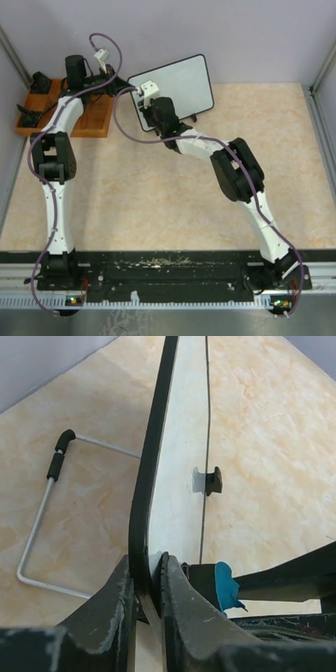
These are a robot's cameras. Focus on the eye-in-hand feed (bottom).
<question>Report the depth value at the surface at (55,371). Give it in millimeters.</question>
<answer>386 millimeters</answer>
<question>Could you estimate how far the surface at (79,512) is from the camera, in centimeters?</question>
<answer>32.5 centimeters</answer>
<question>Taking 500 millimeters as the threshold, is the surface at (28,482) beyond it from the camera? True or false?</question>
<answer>false</answer>
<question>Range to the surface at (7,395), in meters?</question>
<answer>0.334 meters</answer>
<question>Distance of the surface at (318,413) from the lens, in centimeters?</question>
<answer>60.8 centimeters</answer>
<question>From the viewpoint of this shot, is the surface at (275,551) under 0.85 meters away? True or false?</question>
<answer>true</answer>
